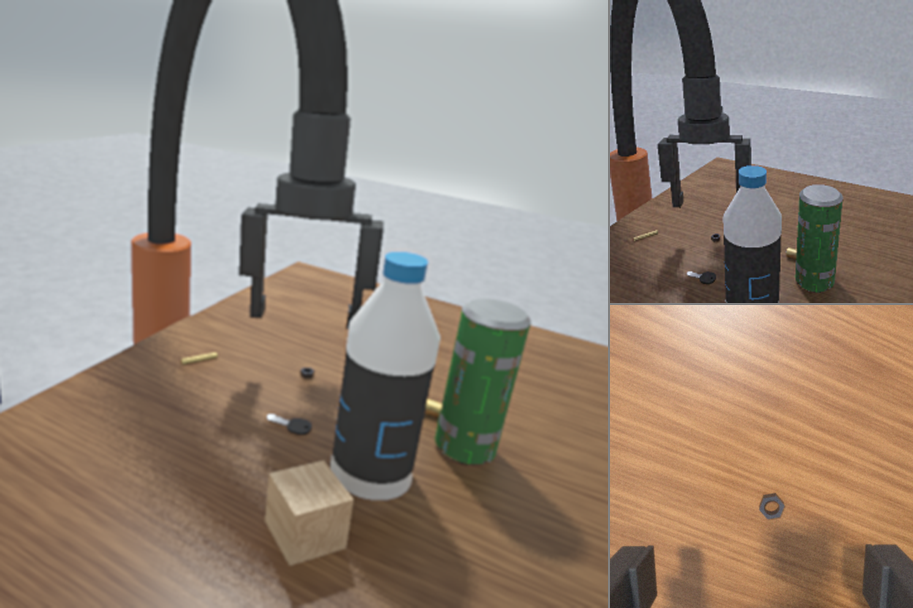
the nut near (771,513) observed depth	0.180 m.
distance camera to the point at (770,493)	0.181 m.
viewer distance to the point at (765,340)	0.166 m.
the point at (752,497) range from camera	0.181 m.
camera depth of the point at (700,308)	0.162 m.
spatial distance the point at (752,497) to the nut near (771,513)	0.014 m.
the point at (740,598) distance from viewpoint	0.193 m.
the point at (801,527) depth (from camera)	0.185 m.
